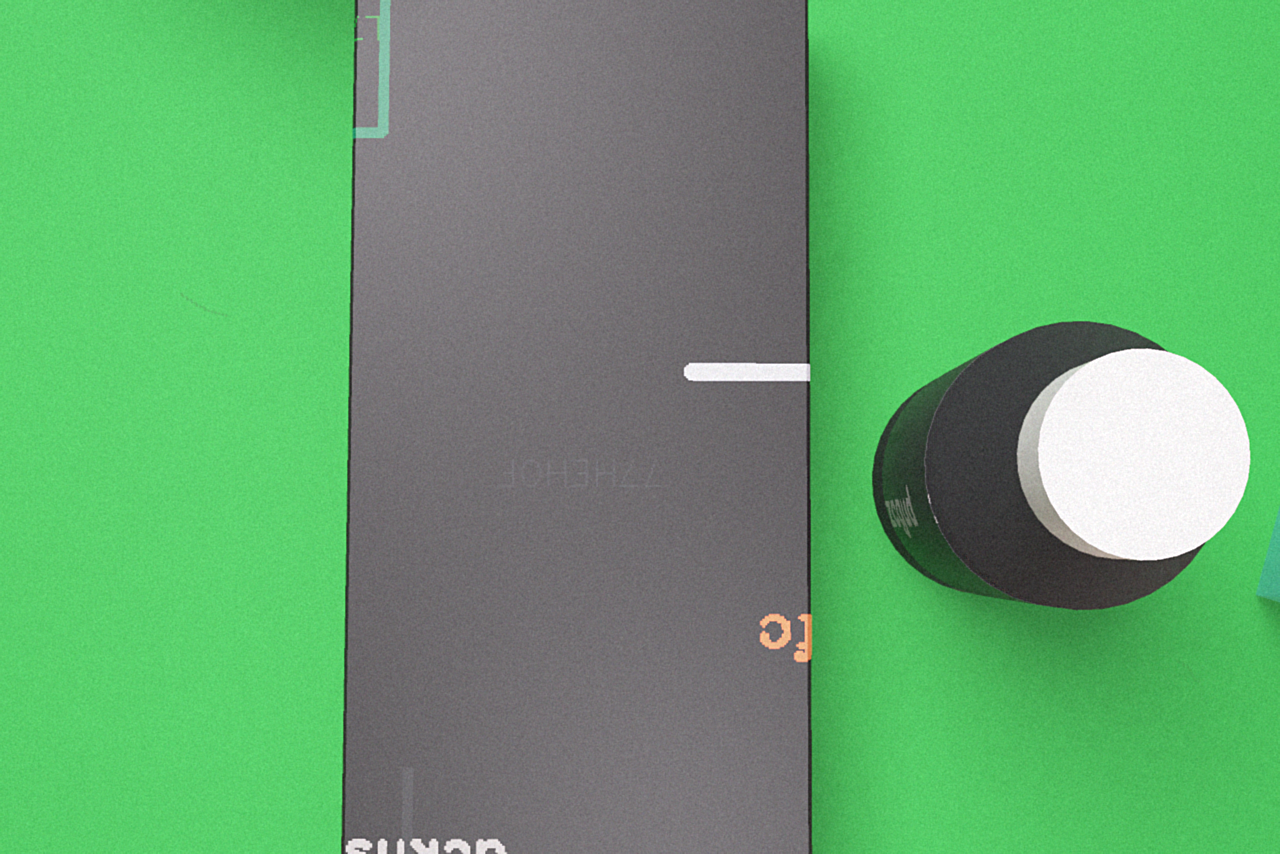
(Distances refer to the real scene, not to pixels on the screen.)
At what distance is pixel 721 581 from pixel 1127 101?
0.139 m

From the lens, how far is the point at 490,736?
293 mm

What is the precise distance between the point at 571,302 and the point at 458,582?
0.184 ft

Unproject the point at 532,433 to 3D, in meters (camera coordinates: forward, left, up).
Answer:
(0.297, 0.020, -0.001)

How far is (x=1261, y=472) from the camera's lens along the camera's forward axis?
0.333 metres

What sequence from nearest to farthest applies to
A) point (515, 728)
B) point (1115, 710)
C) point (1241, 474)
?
point (1241, 474) → point (515, 728) → point (1115, 710)

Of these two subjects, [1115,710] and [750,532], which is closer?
[750,532]

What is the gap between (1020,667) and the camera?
0.330m

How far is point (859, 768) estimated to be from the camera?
32.9 cm

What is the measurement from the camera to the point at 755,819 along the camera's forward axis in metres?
0.292

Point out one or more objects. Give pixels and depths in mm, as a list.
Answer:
- bottle (1061, 468): 227 mm

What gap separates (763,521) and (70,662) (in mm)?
148

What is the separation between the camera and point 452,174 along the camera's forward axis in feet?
0.984

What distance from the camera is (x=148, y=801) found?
32.8 cm

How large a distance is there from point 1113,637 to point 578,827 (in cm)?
12.0

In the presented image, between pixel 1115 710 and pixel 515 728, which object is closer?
pixel 515 728

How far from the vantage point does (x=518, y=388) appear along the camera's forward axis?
0.297 meters

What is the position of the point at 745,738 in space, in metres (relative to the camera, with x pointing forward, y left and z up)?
(0.293, -0.019, -0.057)
